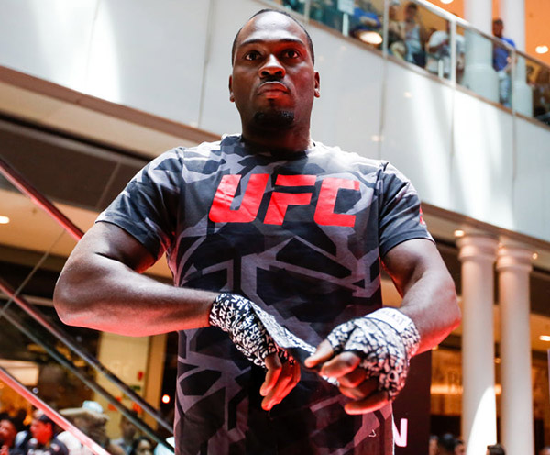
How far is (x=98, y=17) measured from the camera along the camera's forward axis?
634 cm

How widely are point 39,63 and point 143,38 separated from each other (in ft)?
3.37

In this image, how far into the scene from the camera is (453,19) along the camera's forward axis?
29.1 ft

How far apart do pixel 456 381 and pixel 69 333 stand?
12684 mm

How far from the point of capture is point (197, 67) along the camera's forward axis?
6.89 meters

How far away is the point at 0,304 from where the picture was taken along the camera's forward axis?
12.0 ft

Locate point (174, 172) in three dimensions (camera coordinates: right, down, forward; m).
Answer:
(-0.17, -0.09, 1.19)

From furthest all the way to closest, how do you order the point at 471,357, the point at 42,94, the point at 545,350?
1. the point at 545,350
2. the point at 471,357
3. the point at 42,94

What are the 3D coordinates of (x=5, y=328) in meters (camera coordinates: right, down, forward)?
(-1.39, 0.52, 3.65)

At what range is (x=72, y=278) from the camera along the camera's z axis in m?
1.01

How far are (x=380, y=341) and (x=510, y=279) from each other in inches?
391

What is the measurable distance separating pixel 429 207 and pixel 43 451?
580 cm

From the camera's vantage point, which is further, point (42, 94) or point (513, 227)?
point (513, 227)

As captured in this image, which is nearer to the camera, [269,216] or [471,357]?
[269,216]

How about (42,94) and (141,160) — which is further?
(141,160)

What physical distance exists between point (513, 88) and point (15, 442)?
7.91m

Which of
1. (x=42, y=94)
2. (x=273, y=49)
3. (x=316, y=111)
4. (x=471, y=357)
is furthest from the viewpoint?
(x=471, y=357)

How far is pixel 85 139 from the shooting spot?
24.1 feet

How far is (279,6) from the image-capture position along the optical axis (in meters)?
7.26

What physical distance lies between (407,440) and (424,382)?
1.05ft

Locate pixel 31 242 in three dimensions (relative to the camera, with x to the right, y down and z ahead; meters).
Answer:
(-1.22, 0.08, 3.56)

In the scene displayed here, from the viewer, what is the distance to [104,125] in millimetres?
6984

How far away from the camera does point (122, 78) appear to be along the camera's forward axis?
6379 millimetres
